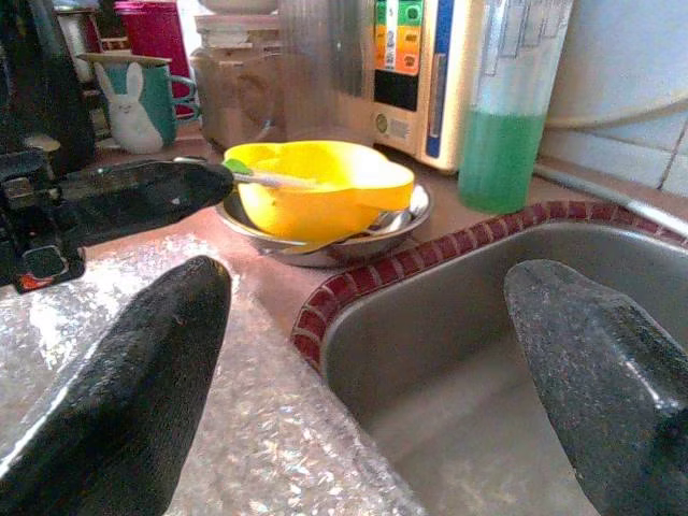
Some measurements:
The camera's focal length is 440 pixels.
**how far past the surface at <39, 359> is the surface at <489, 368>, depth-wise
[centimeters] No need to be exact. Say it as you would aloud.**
twenty-one centimetres

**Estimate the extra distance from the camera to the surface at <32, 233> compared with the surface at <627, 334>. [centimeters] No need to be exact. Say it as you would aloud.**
eleven centimetres

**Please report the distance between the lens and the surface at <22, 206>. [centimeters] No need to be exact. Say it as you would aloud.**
seventeen centimetres

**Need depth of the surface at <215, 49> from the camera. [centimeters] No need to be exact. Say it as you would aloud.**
forty-four centimetres

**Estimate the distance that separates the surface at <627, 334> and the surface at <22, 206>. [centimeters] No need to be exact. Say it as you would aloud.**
twenty centimetres

